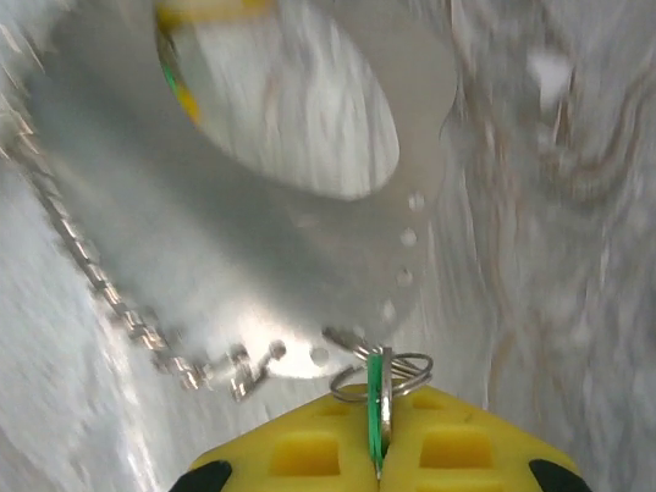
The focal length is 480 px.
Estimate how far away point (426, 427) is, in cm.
7.2
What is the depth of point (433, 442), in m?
0.072
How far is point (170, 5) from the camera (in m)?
0.182
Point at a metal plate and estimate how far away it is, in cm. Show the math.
Location: (265, 263)
Edges: (27, 108), (439, 189)
Span in pixels = sqrt((439 - 27)**2 + (189 - 108)**2) = 420 px
True span ~ 15.4 cm
Distance = focal length * true span / span in pixels = 480 * 15.4 / 420 = 17.6 cm
